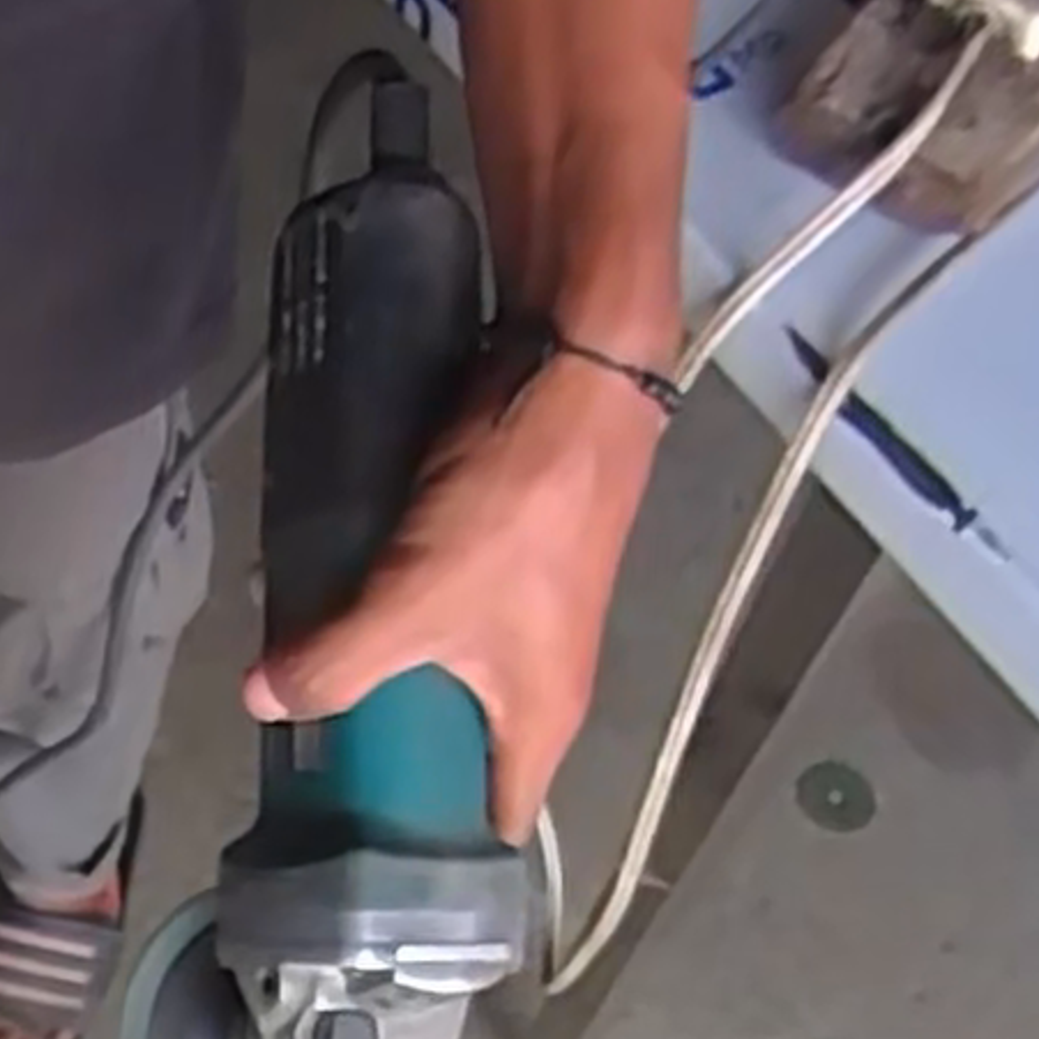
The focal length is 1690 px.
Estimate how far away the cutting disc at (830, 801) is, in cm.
144.1
